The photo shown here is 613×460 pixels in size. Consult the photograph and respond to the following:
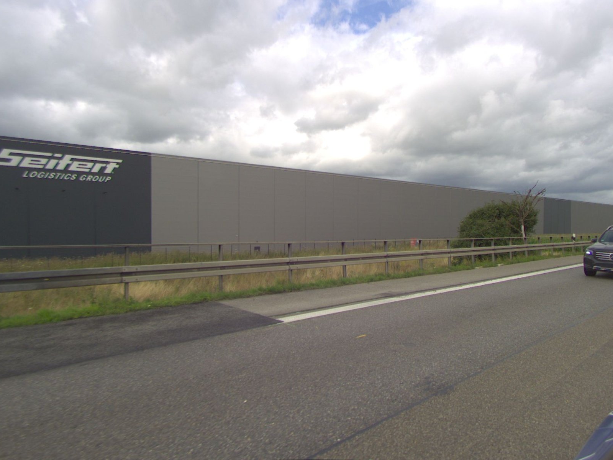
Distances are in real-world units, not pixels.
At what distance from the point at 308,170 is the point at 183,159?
82.7ft

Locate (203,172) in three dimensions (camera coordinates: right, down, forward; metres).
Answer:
(-16.95, -9.17, 62.94)

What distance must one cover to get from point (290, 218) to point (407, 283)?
63.7 metres

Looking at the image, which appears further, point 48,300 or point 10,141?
point 10,141

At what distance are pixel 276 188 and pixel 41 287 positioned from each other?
6572cm

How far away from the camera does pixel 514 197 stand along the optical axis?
27542 millimetres

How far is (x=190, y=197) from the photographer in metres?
61.9

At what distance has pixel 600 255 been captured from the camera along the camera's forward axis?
1180cm

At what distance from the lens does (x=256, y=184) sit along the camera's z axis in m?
69.0

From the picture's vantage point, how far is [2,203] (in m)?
47.9

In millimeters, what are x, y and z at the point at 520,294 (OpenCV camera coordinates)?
(4822, 1409, 8459)

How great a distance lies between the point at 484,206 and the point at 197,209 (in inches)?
1827

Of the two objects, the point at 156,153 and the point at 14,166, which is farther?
the point at 156,153

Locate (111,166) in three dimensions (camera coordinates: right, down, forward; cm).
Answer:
(-2776, -879, 5486)

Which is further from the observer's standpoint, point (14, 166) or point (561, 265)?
point (14, 166)

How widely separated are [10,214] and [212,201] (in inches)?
1047

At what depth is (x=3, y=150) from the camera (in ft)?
157

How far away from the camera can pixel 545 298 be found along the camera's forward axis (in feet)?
26.6

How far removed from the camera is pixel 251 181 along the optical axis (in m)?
68.5

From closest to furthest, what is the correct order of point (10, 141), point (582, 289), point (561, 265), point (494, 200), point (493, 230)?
point (582, 289) < point (561, 265) < point (493, 230) < point (494, 200) < point (10, 141)

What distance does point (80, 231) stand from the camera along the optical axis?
173 feet

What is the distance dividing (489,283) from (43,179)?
5649cm

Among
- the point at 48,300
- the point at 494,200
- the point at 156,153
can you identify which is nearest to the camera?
the point at 48,300
